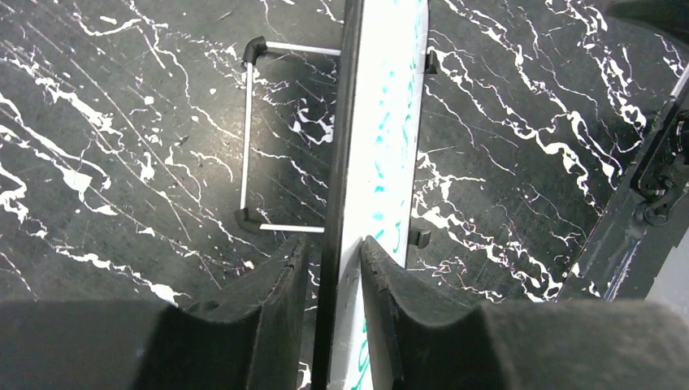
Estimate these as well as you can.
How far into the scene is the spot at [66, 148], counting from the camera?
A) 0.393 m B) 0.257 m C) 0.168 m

B)

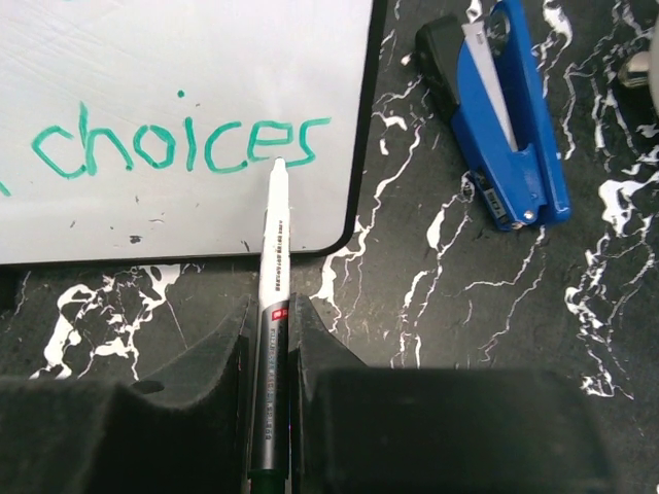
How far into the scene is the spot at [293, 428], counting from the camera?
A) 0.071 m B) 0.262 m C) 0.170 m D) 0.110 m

D)

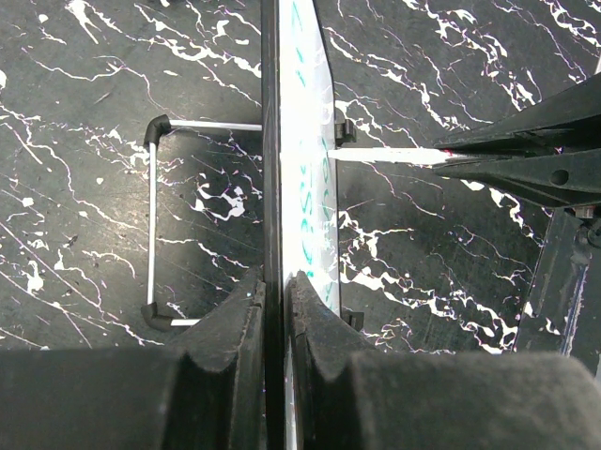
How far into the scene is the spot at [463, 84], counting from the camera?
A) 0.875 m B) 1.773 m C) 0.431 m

C)

